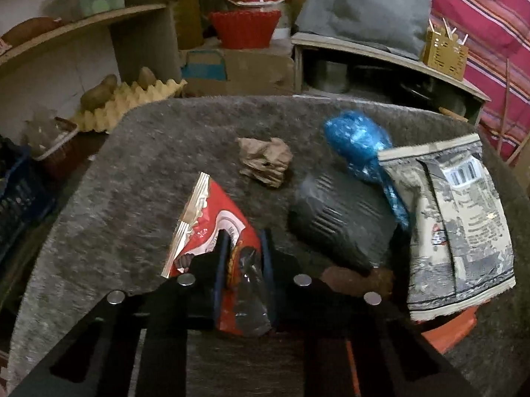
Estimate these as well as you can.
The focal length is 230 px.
Query: Reading the scene right to left like a line of text, which comes first, the snack wrapper or the dark pouch?
Result: the dark pouch
Query: With the camera turned upside down around its lens axis, which side of the dark pouch would the snack wrapper be on, right or left?
Result: right
